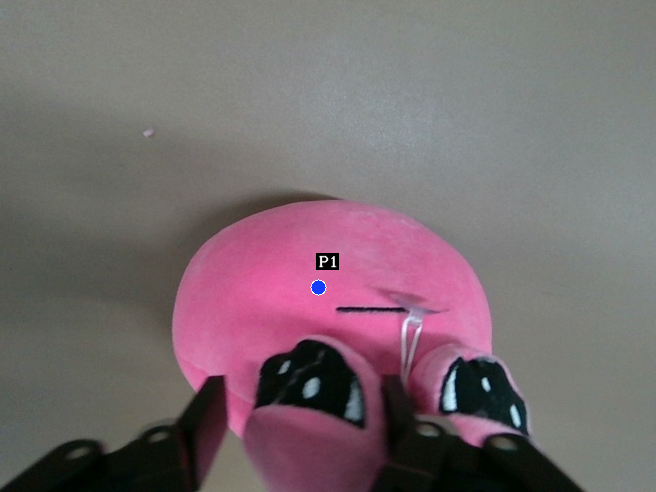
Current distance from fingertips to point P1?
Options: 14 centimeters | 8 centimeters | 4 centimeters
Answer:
4 centimeters
